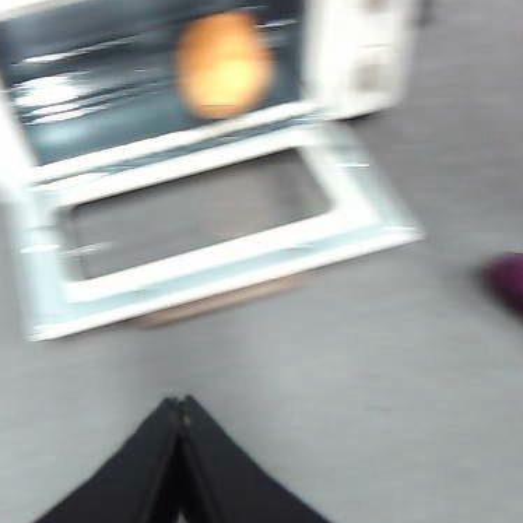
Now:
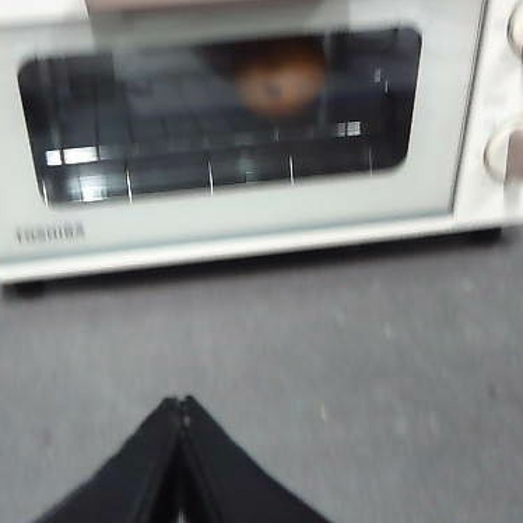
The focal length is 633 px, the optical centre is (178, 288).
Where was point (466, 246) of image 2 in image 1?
[350, 125]
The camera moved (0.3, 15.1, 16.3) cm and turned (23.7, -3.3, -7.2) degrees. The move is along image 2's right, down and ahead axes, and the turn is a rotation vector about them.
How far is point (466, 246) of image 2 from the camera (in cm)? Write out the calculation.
Match in image 1: (350, 125)
Lens distortion: small
Corrected for the turn = (350, 125) rotated by (-23.7, 3.3, 7.2) degrees = (390, 416)
Disparity in y = 416 - 246 = 170 px
Pixels from centre = 416 - 288 = 128 px
Depth = (focal length · move down - pixels from centre · move ahead) / disparity = (633 · 15.1 - 128 · 16.3) / 170 = (9558.3 - 2086.4) / 170 = 7471.9 / 170 = 44.0 cm
